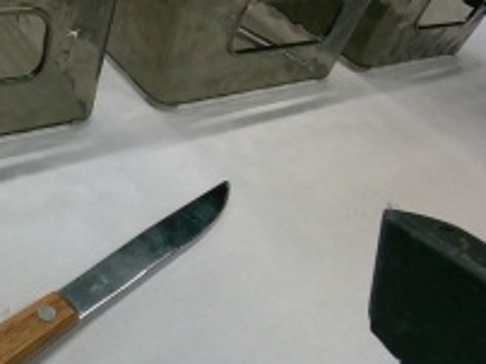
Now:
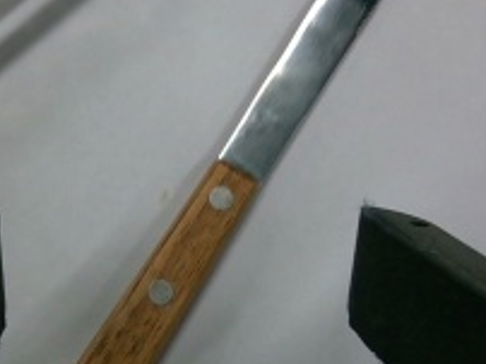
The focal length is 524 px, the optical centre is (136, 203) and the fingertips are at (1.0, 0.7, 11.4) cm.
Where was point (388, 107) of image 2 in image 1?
[189, 301]
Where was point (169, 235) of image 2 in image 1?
out of view
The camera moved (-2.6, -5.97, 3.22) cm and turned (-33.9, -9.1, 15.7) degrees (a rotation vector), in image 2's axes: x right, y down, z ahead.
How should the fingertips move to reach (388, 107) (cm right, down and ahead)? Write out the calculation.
In image 1: (189, 301)
Lens distortion: small
With the camera's turn undone = (189, 301) rotated by (33.9, 9.1, -15.7) degrees = (266, -55)
Parallax in y = -55 - 107 = -162 px
Pixels from centre = -55 - 203 = -258 px
Depth = (focal length · move down - pixels from centre · move ahead) / parallax = (524 · (-5.97) - (-258) · 3.22) / (-162) = (-3128.28 - (-830.76)) / (-162) = -2297.52 / (-162) = 14.2 cm
Right of the camera = (x - centre x) · depth / focal length = (388 - 136) · 14.2 / 524 = 6.8 cm
Down from the camera = (y - centre y) · depth / focal length = (107 - 203) · 14.2 / 524 = -2.6 cm
Offset = (right, down, depth) - fingertips = (6.8, -2.6, 14.2) - (1.0, 0.7, 11.4) = (5.8, -3.3, 2.8) cm
Would the fingertips close on that exact spot? no
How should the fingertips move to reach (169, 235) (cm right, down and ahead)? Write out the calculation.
In image 1: out of view, so can't triangulate
Estimated depth ≈ 12.7 cm
Right of the camera = (x - centre x) · depth / focal length = (169 - 136) · 12.7 / 524 = 0.8 cm
Down from the camera = (y - centre y) · depth / focal length = (235 - 203) · 12.7 / 524 = 0.8 cm
Offset = (right, down, depth) - fingertips = (0.8, 0.8, 12.7) - (1.0, 0.7, 11.4) = (-0.2, 0.1, 1.3) cm
Would the fingertips close on that exact spot? maybe
